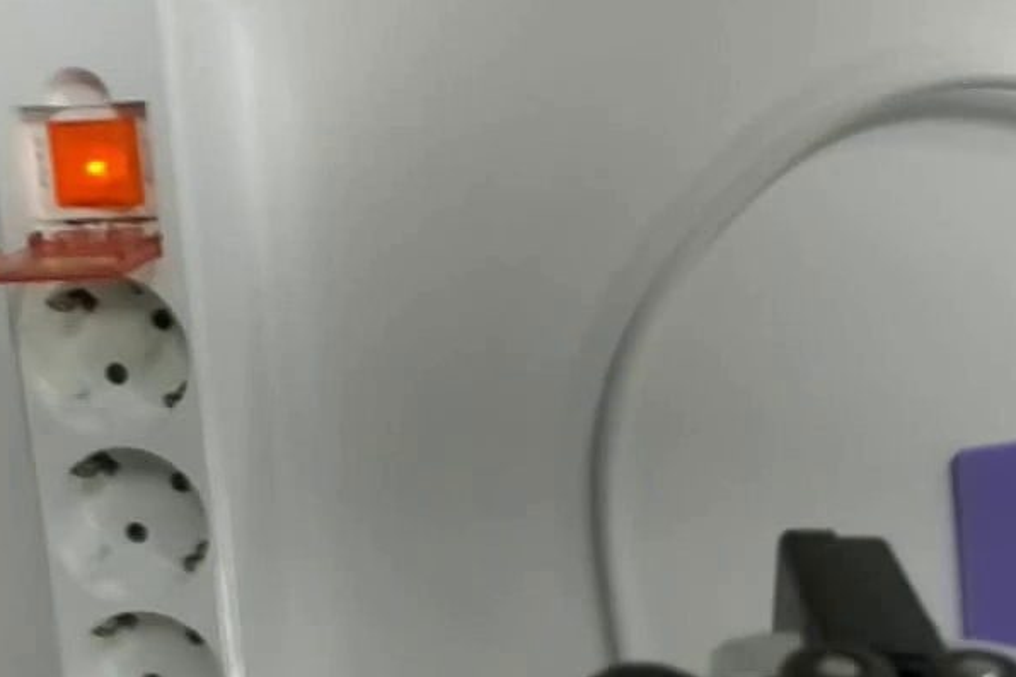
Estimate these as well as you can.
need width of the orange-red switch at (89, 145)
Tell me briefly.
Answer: Around 2.1 cm across.
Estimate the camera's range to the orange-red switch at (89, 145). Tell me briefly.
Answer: 29.0 cm.
